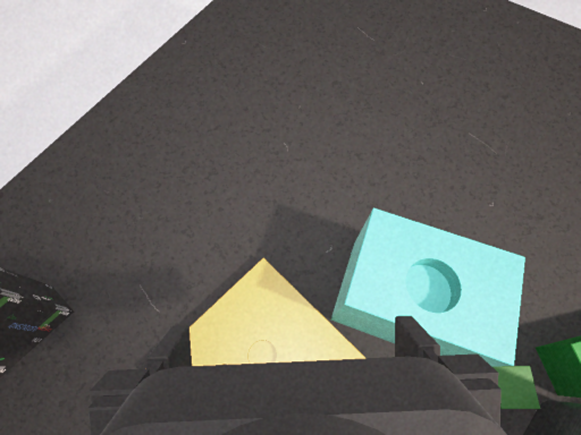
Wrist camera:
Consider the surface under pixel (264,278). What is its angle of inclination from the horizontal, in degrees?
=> About 0°
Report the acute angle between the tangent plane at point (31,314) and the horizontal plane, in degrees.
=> About 90°
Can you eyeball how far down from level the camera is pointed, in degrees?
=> About 67°
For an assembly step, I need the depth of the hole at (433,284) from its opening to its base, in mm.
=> About 16 mm
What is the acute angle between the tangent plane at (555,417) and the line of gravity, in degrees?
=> About 0°
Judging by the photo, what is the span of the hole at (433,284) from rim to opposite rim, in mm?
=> About 35 mm
